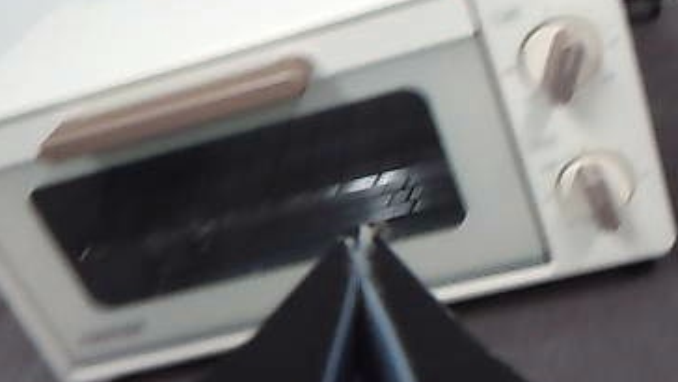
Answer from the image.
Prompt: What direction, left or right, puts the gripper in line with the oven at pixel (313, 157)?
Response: The answer is left.

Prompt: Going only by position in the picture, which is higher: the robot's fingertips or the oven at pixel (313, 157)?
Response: The oven at pixel (313, 157) is higher in the picture.

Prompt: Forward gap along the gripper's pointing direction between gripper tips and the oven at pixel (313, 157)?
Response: It's 27.3 cm.

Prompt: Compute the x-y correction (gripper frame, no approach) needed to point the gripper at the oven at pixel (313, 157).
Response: It's 2.5 cm to the left and 11.2 cm down.

